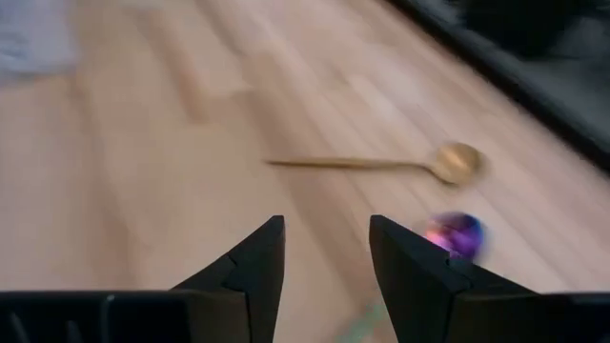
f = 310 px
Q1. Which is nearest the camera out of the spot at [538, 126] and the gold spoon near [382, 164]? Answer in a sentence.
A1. Of the spot at [538, 126] and the gold spoon near [382, 164], nearest the camera position is the gold spoon near [382, 164].

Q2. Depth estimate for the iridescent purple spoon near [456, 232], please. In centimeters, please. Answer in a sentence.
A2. From where the picture was taken, the iridescent purple spoon near [456, 232] is about 20.5 cm away.

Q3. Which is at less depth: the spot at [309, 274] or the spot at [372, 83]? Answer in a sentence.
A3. In the comparison between the spot at [309, 274] and the spot at [372, 83], the closer to the camera is the spot at [309, 274].

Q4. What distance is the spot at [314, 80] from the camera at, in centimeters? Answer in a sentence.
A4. The spot at [314, 80] lies at roughly 31.9 cm from the camera.

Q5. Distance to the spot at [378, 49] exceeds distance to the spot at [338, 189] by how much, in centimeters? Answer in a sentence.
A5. The extra depth of the spot at [378, 49] over the spot at [338, 189] is 12.8 cm.

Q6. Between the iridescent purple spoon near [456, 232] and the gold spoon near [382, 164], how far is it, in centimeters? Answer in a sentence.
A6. Measured in 3D, the distance from the gold spoon near [382, 164] to the iridescent purple spoon near [456, 232] is 8.2 cm.

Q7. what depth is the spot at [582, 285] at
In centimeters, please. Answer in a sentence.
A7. From the viewpoint of this photo, the spot at [582, 285] is 22.2 cm away.

